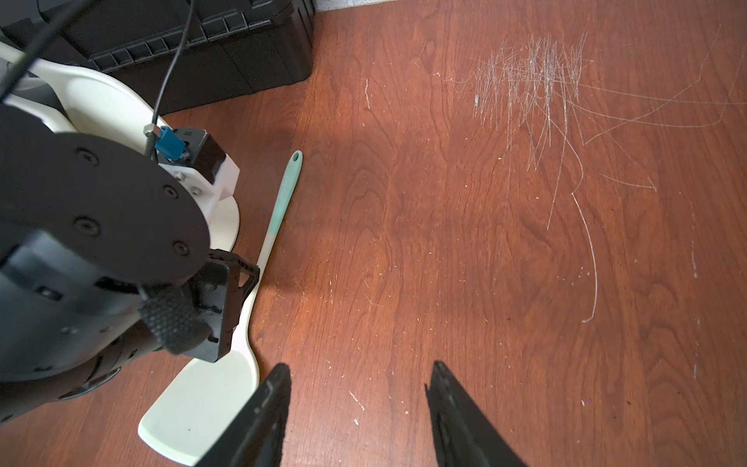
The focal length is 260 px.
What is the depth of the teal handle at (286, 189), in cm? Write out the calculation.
Actual span ≈ 10.9 cm
Edges: (272, 232), (299, 151)
Apparent span = √((299 - 272)² + (232 - 151)²) = 85 px
Depth = focal length × actual span / apparent span = 260 × 10.9 / 85 = 33.3 cm
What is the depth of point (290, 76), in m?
0.394
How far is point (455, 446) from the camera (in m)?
0.073
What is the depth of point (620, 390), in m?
0.203
